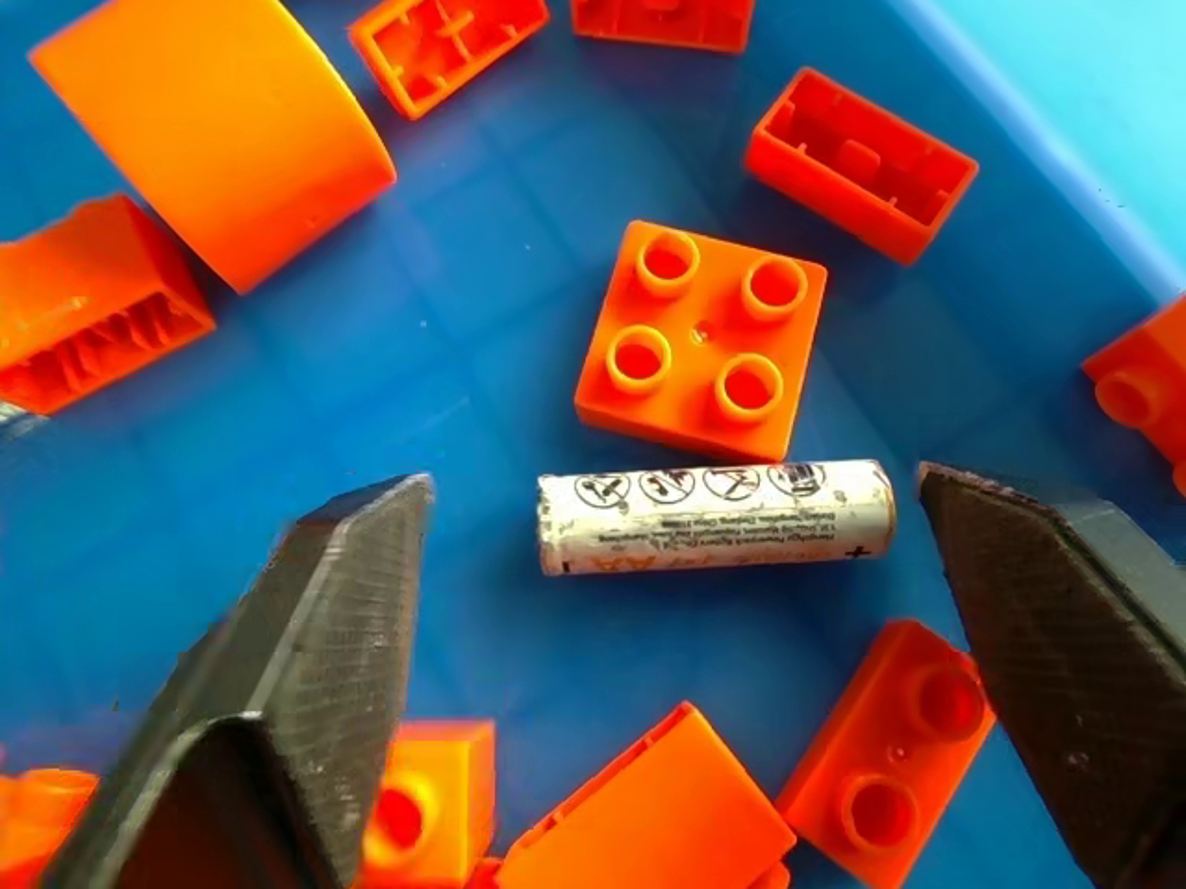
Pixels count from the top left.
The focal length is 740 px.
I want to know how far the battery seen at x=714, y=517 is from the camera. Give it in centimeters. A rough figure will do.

10 centimeters.

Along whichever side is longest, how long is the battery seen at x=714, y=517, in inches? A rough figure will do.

2 inches.

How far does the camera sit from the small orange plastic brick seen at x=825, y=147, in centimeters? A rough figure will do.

12 centimeters.

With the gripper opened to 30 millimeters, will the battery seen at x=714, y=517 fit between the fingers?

Yes.

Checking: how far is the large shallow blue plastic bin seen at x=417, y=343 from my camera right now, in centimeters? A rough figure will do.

12 centimeters.

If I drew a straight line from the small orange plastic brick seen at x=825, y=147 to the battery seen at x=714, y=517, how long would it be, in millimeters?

64 millimeters.

